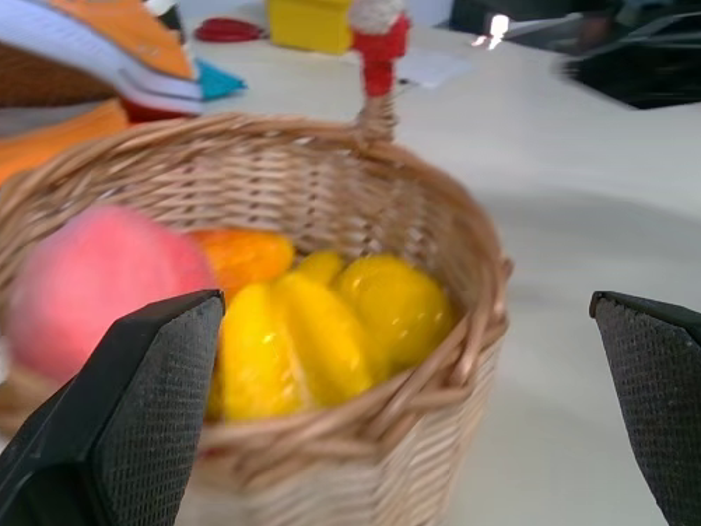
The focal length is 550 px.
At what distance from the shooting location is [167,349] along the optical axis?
0.08 metres

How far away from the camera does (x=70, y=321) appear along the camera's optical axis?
16.4 cm

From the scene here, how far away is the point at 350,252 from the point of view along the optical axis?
0.29 metres

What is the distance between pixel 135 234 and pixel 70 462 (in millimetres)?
142

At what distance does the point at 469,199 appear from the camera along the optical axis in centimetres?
23.0

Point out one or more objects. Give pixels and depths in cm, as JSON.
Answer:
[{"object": "mango", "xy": [241, 255], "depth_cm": 25.0}]

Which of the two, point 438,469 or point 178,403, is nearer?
point 178,403

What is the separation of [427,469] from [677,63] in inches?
5.26

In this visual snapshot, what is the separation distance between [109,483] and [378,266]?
0.19 meters

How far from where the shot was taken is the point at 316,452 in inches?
5.13

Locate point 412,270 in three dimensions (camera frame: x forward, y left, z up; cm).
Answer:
(24.4, -2.7, -0.4)

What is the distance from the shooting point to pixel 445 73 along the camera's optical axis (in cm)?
65.1

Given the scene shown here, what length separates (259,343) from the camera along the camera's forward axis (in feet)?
0.63

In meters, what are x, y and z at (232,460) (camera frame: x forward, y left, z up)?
(0.125, 0.027, -0.045)

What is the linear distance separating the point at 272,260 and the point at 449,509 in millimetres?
130

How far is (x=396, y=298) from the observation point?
0.760 ft

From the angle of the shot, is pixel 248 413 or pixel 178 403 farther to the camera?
pixel 248 413
